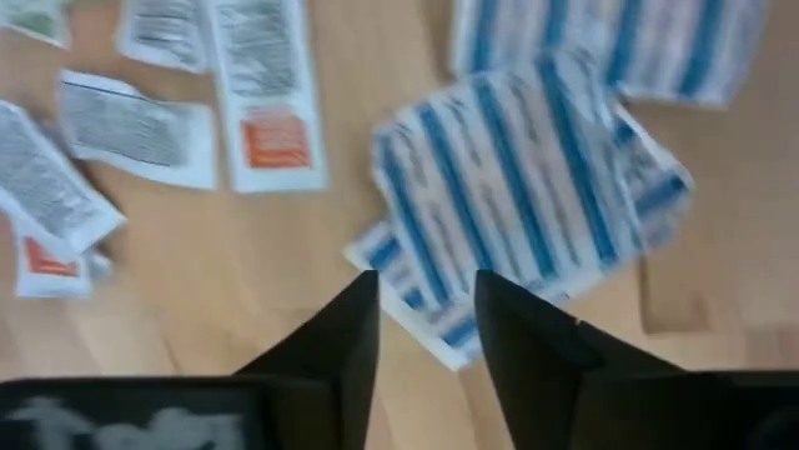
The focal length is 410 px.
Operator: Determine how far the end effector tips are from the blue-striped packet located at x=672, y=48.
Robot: 8.0cm.
